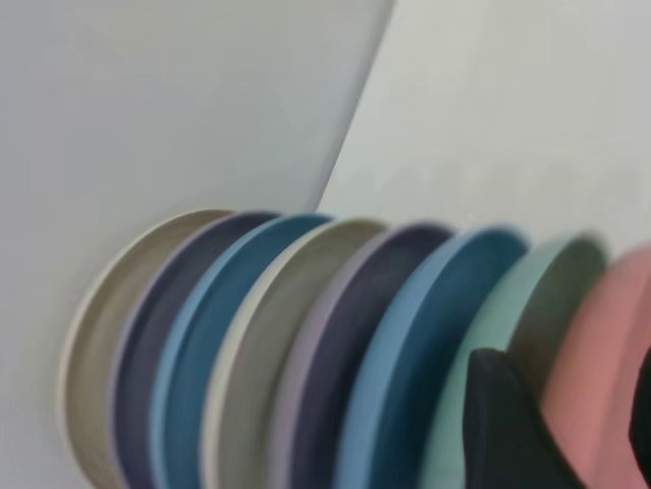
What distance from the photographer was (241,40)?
470 mm

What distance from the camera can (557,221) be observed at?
1.410 feet

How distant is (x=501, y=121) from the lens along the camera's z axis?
0.476 metres

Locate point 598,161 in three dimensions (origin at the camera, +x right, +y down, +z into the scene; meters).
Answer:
(0.180, -0.061, 0.426)

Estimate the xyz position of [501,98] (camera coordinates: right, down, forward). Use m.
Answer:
(0.130, -0.118, 0.481)

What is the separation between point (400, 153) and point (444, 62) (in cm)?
8.3

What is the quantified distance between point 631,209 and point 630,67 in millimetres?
102

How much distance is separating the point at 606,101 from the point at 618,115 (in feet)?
0.047

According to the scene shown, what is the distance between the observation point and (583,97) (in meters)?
0.444

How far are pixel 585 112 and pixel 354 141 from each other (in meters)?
0.192

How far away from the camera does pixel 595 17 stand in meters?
0.456

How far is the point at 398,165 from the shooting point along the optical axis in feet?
1.697

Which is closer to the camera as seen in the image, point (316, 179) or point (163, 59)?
point (163, 59)

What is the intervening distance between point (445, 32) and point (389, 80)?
60 millimetres

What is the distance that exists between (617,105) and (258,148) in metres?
0.263

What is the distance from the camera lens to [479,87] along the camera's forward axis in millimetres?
494

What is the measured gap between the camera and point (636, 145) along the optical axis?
16.34 inches

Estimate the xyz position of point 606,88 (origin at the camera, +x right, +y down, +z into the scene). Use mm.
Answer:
(190, -114, 436)

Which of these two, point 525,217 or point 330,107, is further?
point 330,107

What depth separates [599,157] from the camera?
1.399ft
